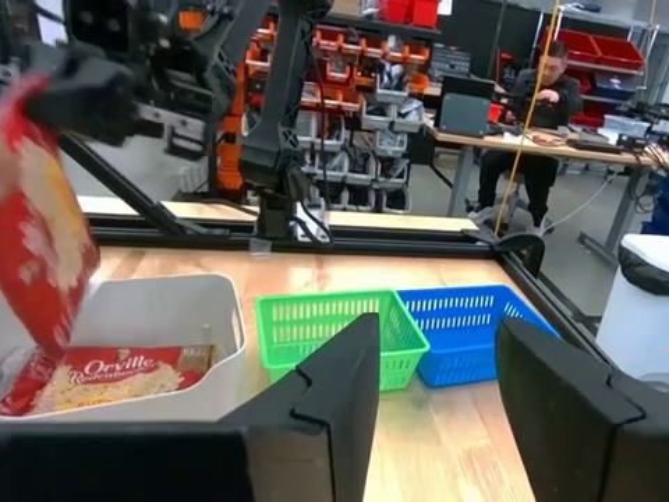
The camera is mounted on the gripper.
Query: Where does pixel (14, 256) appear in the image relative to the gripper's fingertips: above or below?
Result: Above
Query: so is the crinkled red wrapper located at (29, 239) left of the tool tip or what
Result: Yes
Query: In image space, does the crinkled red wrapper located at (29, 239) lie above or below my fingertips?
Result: Above
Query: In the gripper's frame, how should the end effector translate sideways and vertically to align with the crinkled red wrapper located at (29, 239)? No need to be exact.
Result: Left: 23 centimetres, down: 3 centimetres
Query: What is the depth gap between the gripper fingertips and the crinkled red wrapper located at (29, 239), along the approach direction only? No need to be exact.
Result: 16 centimetres
